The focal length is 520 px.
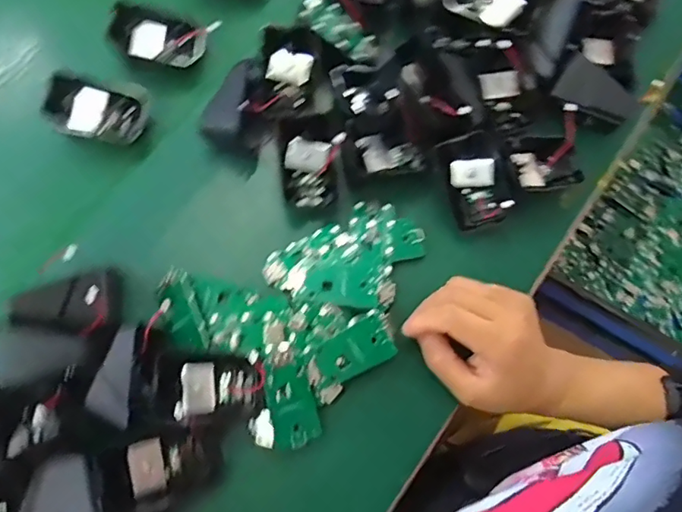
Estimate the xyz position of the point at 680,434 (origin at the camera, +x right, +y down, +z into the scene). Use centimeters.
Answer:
(16.9, 8.8, 26.0)

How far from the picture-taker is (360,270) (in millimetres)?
377

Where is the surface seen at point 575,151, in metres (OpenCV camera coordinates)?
(0.182, -0.081, 0.406)

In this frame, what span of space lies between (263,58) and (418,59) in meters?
0.119

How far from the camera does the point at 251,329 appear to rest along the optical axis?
364mm

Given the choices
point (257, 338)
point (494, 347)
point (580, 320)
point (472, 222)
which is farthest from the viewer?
point (580, 320)

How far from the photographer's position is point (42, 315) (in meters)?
0.331

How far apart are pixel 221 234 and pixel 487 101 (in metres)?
0.246

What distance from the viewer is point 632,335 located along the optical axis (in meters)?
0.671

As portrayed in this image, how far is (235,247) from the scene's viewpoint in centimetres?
44.9

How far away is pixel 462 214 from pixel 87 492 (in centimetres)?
30.5

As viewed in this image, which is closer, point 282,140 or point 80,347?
point 80,347

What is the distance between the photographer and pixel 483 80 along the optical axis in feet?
1.362

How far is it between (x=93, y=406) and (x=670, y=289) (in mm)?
720

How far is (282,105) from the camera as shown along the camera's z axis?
16.46 inches

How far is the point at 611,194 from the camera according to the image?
749mm

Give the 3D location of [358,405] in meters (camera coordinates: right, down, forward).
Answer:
(0.012, 0.103, 0.362)

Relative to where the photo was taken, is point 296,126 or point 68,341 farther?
point 296,126

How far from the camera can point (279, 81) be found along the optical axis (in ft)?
1.355

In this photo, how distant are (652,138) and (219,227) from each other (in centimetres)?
67.8

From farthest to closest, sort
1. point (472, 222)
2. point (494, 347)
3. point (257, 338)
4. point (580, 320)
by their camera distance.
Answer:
1. point (580, 320)
2. point (472, 222)
3. point (257, 338)
4. point (494, 347)

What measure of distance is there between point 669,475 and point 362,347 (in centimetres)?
18.4

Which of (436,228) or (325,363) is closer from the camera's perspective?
(325,363)
